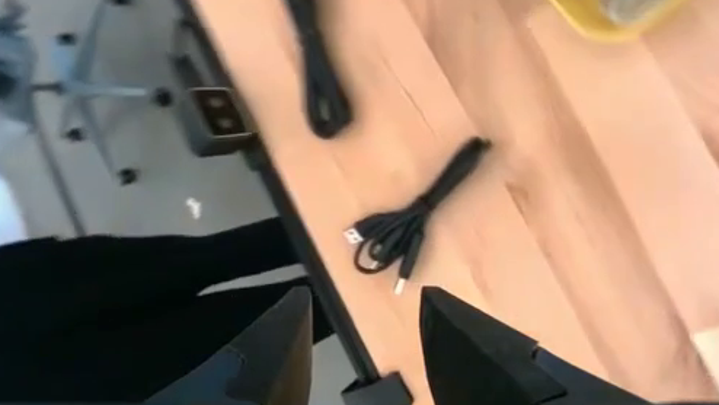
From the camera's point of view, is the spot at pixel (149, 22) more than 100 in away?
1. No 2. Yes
1
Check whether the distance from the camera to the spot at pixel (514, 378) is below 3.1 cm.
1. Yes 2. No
2
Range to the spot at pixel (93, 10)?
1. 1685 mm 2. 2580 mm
1
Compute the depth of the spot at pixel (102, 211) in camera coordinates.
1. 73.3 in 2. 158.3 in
1
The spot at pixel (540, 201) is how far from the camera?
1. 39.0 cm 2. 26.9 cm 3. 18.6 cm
2
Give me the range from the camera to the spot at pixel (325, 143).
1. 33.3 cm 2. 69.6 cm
1
